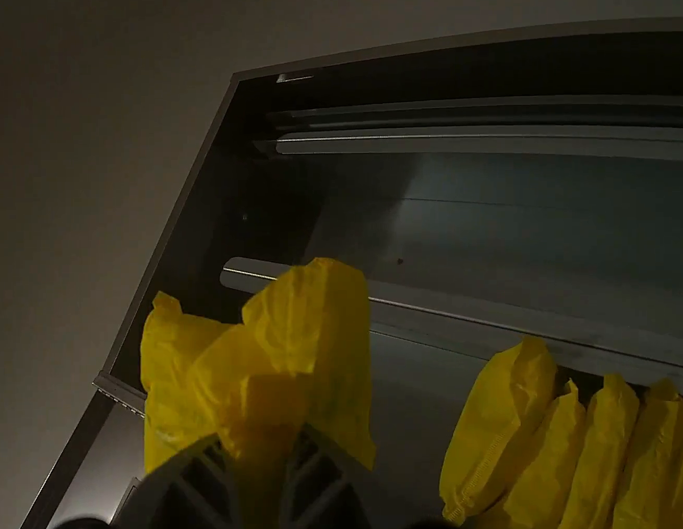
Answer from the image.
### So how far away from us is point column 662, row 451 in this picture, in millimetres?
It's roughly 201 mm from the lens.

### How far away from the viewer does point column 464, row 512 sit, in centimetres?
22.2 cm, roughly.

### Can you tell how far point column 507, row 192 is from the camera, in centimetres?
Around 36.8 cm.

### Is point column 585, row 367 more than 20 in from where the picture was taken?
no

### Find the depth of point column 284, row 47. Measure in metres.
About 0.526 m from the camera.

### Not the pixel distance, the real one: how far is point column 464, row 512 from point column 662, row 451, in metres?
Roughly 0.086 m in a straight line.

